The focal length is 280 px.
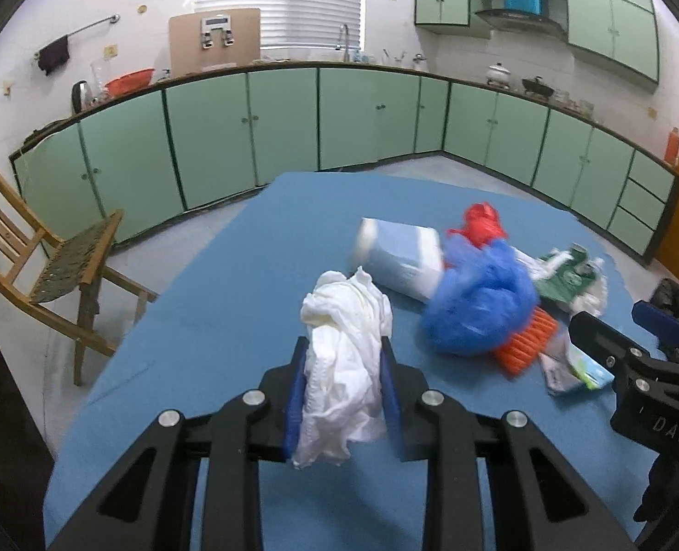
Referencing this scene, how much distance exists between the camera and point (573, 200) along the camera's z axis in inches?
61.00

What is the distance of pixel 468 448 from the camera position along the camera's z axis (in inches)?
2.09

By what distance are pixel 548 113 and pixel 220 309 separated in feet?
7.842

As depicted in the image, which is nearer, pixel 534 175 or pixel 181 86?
pixel 181 86

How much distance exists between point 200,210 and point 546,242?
1590mm

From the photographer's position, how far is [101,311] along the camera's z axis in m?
0.894

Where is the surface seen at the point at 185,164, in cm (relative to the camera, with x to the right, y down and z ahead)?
(-80.0, -57.4, 123.1)

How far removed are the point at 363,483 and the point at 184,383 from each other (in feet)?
0.461

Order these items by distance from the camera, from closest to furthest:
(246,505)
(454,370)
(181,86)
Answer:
(246,505) < (454,370) < (181,86)

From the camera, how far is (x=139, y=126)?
3.121ft

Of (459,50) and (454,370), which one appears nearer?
(454,370)

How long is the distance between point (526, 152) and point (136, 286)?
2.596 metres

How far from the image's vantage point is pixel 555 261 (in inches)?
9.21

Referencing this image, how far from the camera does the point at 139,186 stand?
43.77 inches

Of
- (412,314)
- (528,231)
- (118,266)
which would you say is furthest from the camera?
(118,266)

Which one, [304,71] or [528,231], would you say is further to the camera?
[304,71]

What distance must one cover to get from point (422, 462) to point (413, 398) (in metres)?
0.098

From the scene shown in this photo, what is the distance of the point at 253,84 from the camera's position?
1197mm

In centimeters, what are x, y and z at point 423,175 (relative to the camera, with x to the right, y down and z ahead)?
(61.7, -74.2, 193.6)

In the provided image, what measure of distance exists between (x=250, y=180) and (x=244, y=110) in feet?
1.390

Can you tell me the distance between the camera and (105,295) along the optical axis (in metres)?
0.968

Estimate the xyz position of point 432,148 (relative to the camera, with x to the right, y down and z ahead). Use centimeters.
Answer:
(84.8, -117.4, 231.9)

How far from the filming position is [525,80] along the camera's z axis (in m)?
1.541
